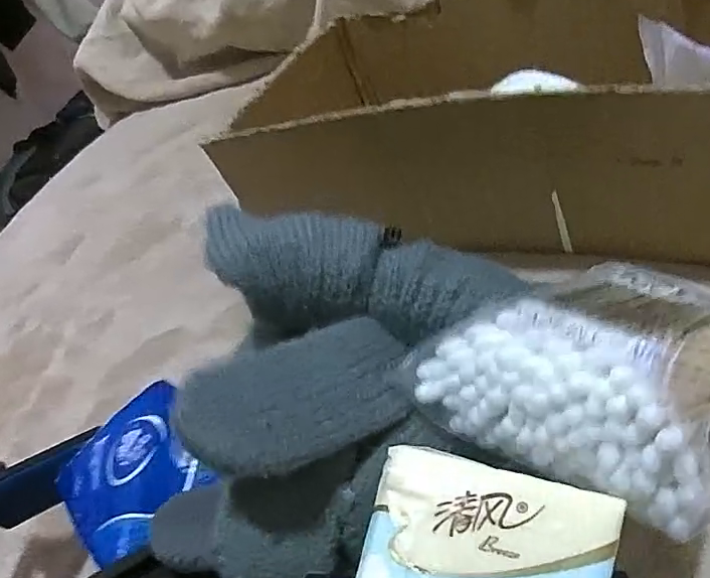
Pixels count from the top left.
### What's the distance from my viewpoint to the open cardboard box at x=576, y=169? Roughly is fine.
0.18 m

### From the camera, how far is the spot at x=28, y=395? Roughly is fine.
0.30 m

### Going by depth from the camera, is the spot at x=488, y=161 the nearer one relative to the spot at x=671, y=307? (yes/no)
No

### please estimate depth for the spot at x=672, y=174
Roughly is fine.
0.17 m

